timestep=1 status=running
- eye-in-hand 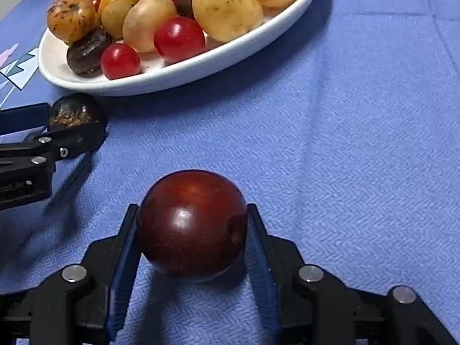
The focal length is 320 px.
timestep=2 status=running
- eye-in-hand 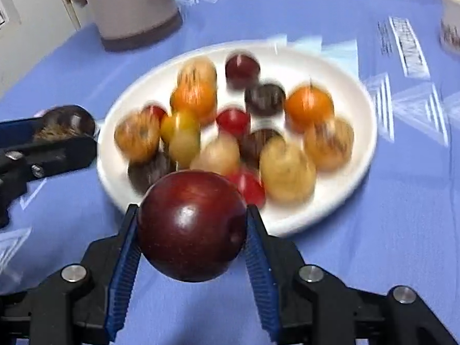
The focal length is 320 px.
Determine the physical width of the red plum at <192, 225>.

Something like 38 millimetres.

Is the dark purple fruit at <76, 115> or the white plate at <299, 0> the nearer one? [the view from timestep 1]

The white plate is in front.

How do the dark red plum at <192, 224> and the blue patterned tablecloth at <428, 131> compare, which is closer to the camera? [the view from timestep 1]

The dark red plum.

